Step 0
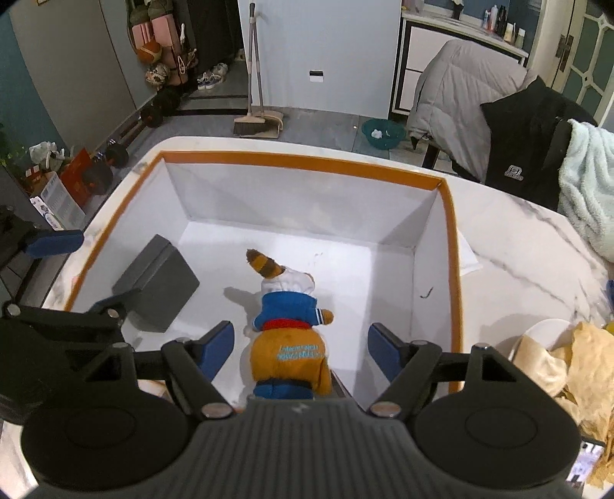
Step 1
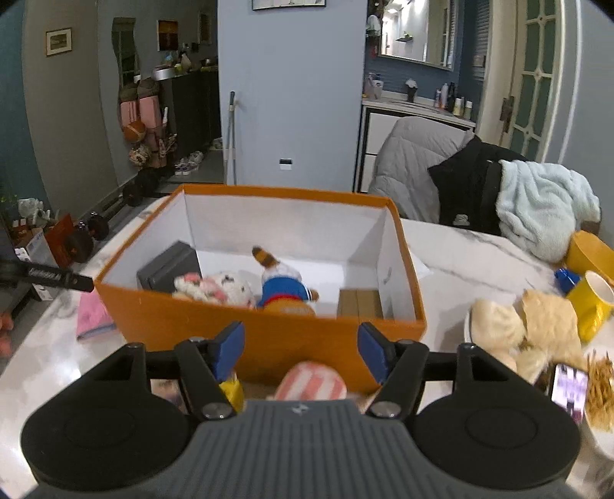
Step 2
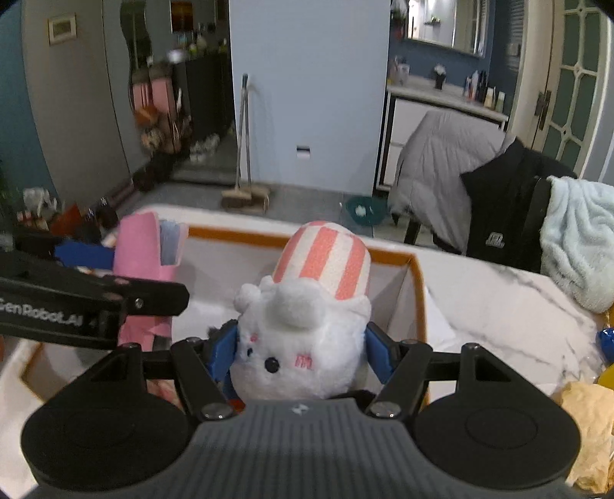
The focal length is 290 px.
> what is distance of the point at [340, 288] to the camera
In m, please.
I'd estimate 0.128 m.
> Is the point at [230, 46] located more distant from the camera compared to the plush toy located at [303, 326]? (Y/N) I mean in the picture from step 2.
Y
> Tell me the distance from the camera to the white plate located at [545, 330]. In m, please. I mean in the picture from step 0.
Maybe 0.223 m.
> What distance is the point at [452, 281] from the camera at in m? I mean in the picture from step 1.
Approximately 0.409 m.
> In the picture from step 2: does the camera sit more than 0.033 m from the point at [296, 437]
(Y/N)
Y
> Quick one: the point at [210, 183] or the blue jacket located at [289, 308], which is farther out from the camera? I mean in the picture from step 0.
That would be the point at [210, 183].
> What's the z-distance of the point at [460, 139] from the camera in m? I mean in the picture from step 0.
Close to 0.642 m.
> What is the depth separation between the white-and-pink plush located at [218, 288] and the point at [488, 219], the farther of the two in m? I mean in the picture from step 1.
Around 0.299 m deeper.
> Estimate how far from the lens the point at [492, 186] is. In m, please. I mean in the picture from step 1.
0.556 m from the camera.
